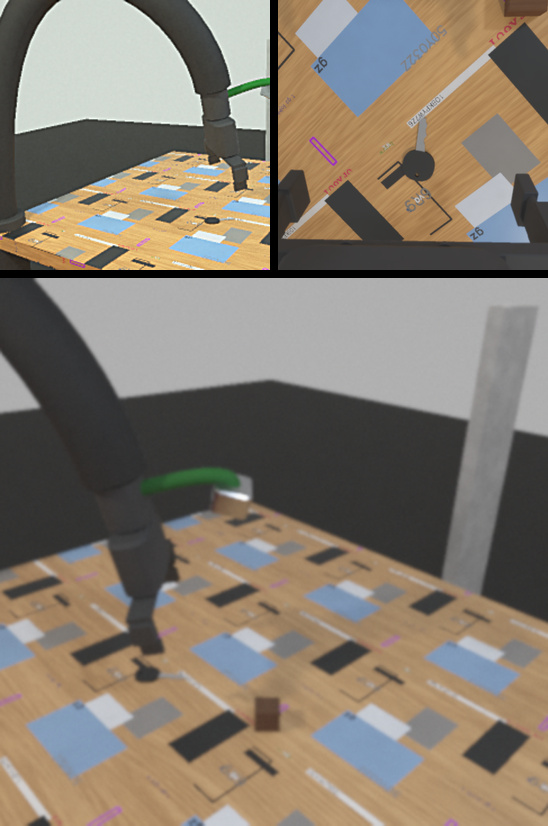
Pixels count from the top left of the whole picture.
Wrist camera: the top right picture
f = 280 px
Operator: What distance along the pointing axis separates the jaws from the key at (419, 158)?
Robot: approximately 8.2 centimeters
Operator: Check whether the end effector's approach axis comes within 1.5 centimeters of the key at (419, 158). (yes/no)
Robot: no
